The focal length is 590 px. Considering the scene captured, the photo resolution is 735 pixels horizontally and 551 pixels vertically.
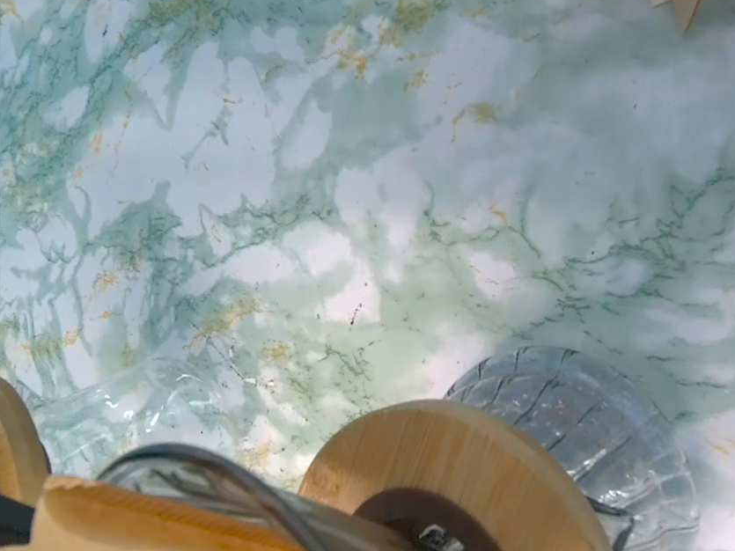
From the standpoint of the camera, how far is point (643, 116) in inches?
8.45

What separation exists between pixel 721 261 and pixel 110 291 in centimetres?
39.9

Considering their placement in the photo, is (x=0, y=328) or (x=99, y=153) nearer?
(x=99, y=153)

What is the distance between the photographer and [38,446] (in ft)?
0.887

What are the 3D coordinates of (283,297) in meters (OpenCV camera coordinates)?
(-0.043, 0.013, 0.335)

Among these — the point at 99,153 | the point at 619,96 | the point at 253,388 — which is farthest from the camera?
the point at 99,153

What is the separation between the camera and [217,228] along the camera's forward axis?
372 millimetres

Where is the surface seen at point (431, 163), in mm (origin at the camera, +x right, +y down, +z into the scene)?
(32, -47, 273)

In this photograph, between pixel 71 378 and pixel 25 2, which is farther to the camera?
pixel 25 2

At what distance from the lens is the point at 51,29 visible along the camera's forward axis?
49.8 centimetres

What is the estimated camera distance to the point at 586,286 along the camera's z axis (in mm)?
226

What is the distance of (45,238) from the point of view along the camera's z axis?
1.675 ft

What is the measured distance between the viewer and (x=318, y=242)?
0.318m

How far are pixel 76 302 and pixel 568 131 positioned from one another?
0.399 m

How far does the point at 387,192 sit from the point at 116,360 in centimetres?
26.4

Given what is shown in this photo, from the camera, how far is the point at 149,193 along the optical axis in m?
0.417

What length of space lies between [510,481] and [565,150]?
144 mm

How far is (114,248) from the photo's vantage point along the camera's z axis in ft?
1.461

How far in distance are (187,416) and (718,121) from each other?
33.5cm

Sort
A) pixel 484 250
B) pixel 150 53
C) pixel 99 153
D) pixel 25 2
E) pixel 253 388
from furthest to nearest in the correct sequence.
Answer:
pixel 25 2 > pixel 99 153 > pixel 150 53 > pixel 253 388 > pixel 484 250

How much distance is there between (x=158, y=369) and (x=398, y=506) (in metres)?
0.301

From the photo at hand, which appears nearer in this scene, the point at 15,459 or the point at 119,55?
the point at 15,459

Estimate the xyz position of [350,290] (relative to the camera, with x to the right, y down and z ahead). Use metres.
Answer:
(-0.006, 0.008, 0.303)
